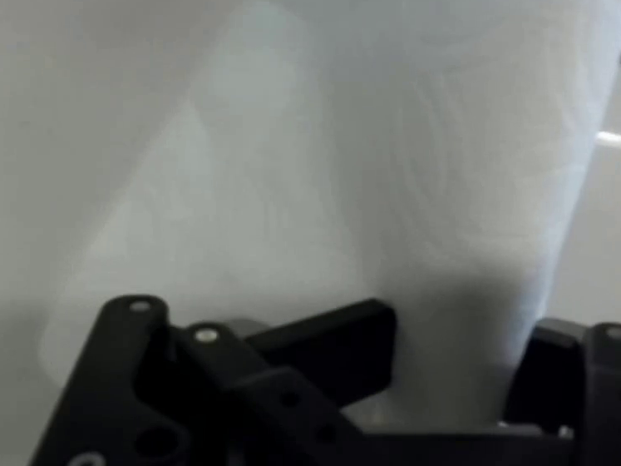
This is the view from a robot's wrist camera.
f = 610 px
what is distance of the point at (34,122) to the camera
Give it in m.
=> 0.180m
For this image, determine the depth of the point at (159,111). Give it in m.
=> 0.188m
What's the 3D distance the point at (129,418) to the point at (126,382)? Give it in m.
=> 0.010m
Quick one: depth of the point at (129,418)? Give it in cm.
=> 9.1cm
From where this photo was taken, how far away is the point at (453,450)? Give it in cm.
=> 9.3cm
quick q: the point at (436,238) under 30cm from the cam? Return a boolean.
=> true
